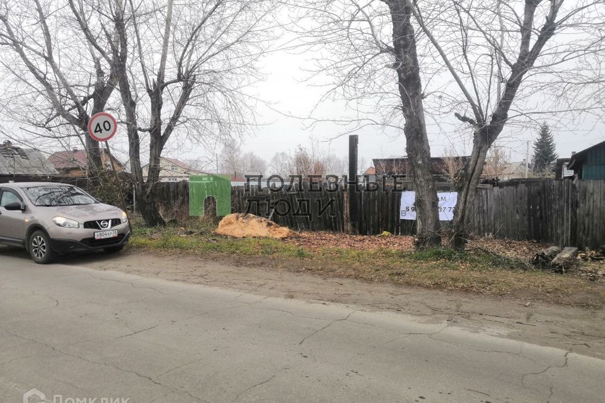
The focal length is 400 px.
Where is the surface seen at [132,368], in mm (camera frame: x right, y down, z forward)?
(-1511, 1489, 3555)

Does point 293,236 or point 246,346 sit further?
point 293,236

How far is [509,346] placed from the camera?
4098 mm

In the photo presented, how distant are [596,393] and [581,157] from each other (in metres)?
17.4

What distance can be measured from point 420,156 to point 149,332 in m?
6.18

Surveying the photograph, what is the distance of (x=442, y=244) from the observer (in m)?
8.90

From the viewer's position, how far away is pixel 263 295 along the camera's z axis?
5.95 m

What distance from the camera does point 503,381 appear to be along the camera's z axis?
11.0ft

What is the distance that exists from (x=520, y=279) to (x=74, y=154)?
13.3 meters

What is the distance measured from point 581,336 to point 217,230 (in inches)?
393

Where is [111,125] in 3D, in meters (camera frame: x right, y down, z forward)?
(-4.62, -1.83, 9.65)

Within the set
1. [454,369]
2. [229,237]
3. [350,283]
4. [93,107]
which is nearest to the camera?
[454,369]

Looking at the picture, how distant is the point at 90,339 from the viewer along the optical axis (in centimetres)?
421

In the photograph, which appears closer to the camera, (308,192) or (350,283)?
(350,283)

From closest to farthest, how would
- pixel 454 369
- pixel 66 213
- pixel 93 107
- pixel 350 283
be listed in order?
pixel 454 369
pixel 350 283
pixel 66 213
pixel 93 107

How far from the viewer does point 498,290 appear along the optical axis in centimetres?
583

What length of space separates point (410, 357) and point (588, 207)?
7.67m

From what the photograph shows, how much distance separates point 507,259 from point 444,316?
3.14 meters

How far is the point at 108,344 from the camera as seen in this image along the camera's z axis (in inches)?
161

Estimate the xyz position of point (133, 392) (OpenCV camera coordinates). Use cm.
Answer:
(-133, 151, 315)

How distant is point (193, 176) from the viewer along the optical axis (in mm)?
16234

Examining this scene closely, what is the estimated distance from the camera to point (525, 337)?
14.2 feet

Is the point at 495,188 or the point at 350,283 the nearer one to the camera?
the point at 350,283
